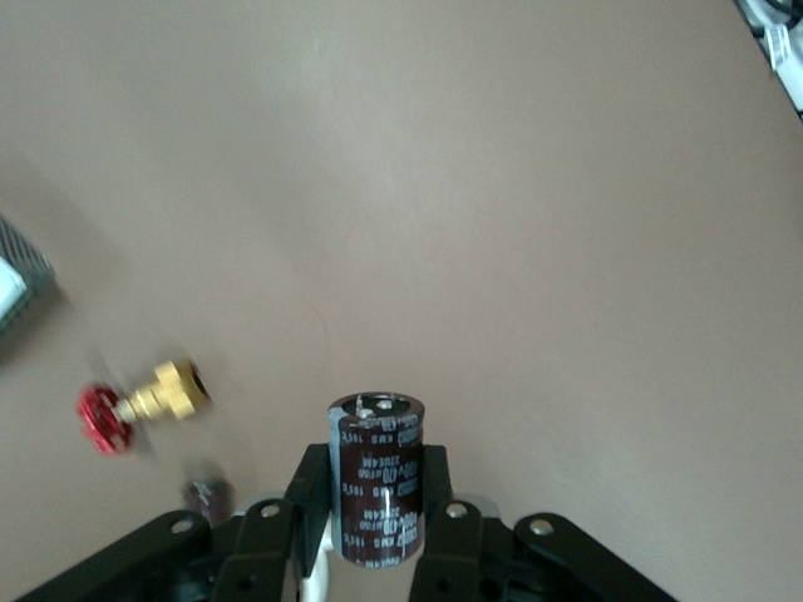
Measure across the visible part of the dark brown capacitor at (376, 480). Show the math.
Physical size ≈ 5.1 cm
Edges: (376, 393), (376, 567)
Apparent size = 567 - 393 = 174 px
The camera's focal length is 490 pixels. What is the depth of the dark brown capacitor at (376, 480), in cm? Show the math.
Depth = focal length · physical size / apparent size = 490 · 5.1 / 174 = 14.4 cm
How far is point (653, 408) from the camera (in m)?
0.34
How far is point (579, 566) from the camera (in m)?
0.10
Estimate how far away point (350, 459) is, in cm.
13.9
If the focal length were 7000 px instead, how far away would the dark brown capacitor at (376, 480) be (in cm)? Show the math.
Depth = focal length · physical size / apparent size = 7000 · 5.1 / 174 = 205.2 cm
